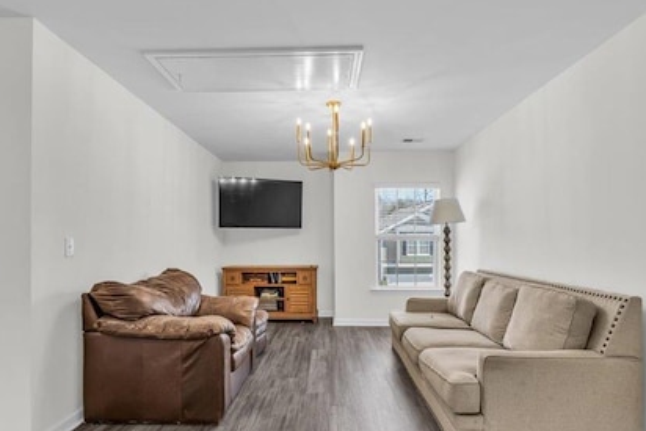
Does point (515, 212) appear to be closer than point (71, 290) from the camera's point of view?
No

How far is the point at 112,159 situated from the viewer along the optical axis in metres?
3.53

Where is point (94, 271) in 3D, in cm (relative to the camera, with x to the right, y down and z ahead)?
(-163, 41, 324)

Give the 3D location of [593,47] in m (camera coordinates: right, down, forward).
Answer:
(1.73, -1.07, 3.06)

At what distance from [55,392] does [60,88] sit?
6.15 feet

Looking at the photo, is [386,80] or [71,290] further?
[386,80]

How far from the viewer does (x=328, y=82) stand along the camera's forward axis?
3.49 m

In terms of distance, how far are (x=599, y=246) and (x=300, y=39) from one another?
2.31 m

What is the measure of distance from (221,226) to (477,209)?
3602 millimetres

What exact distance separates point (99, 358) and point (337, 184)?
422 centimetres

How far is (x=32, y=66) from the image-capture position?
2625 mm

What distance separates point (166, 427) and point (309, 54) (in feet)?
8.49

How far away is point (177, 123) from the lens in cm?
485

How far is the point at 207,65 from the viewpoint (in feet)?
10.2

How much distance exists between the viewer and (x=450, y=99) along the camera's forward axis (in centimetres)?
413

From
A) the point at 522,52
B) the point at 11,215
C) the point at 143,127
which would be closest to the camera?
the point at 11,215

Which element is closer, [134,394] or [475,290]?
[134,394]

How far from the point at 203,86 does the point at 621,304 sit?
122 inches

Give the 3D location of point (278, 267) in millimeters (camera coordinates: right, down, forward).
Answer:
(-670, 777, 6786)

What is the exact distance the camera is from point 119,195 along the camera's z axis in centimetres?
365

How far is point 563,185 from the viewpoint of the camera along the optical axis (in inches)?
137

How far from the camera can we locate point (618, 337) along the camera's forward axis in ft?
8.30

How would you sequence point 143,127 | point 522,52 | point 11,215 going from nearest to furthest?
point 11,215
point 522,52
point 143,127
